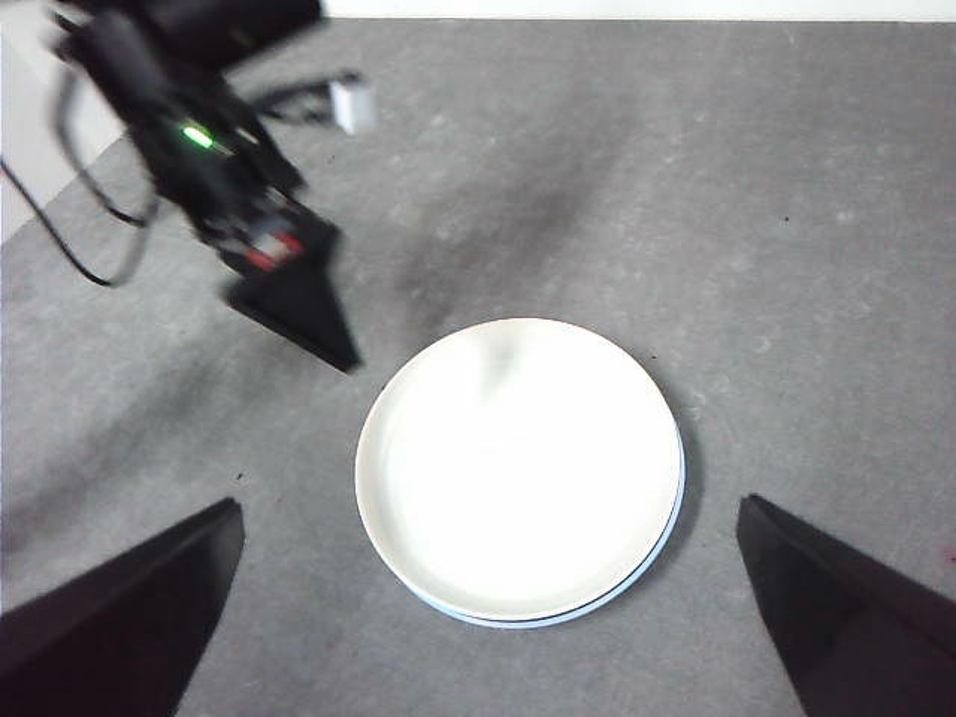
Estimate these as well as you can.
Prompt: What is the lateral distance, with direction, from the gripper tips to the white plate at (520, 465)? Use cm.
Response: right by 2.0 cm

Prompt: how much further does the gripper need to advance to be level with the white plate at (520, 465)
Use cm.
Response: ~28.4 cm

Prompt: How far would the fingers have to move in a straight line to touch the narrow blue crescent at (675, 514)? Use cm.
Response: ~29.0 cm

